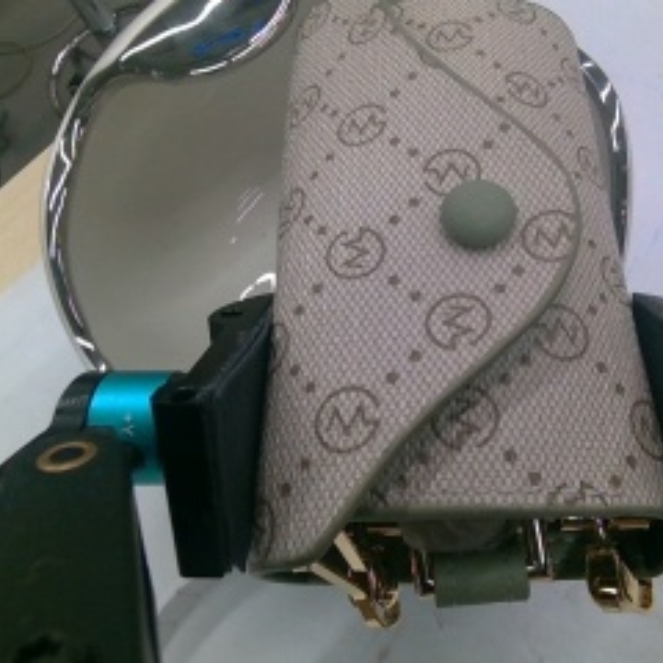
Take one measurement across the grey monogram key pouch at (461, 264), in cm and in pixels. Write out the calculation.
Physical size ~ 4.7 cm
Edges: (280, 288), (614, 244)
Size in pixels = sqrt((614 - 280)**2 + (288 - 244)**2) = 337 px
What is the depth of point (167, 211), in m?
0.153
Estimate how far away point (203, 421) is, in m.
0.064
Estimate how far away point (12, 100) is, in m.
1.275
